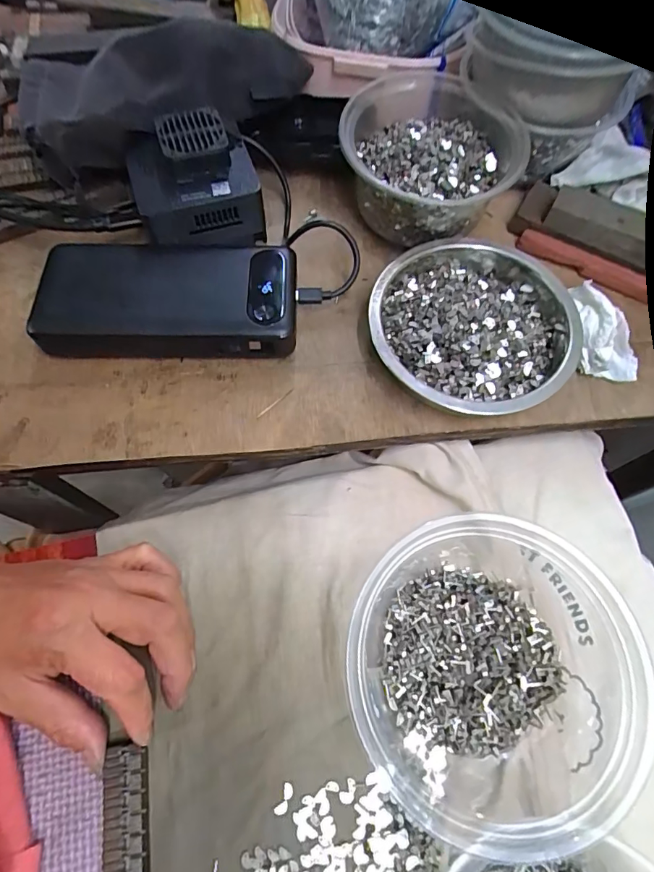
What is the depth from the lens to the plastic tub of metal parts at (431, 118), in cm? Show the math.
Edge pixels: (340, 149), (530, 149)
Physical span across the line of sight ≈ 12.9 cm
Span in pixels = 530 − 340 = 190 px
Focal length ≈ 470 px
Depth = focal length × physical span ÷ span in pixels = 470 × 12.9 ÷ 190 = 31.9 cm
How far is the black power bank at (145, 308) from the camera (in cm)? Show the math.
Edge pixels: (33, 301), (297, 305)
Physical span across the line of sight ≈ 16.6 cm
Span in pixels = √((297 − 33)² + (305 − 301)²) = 264 px
Depth = focal length × physical span ÷ span in pixels = 470 × 16.6 ÷ 264 = 29.6 cm
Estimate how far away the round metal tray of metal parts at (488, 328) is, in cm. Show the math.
Edge pixels: (367, 325), (582, 325)
Physical span across the line of sight ≈ 13.2 cm
Span in pixels = 582 − 367 = 215 px
Depth = focal length × physical span ÷ span in pixels = 470 × 13.2 ÷ 215 = 28.9 cm
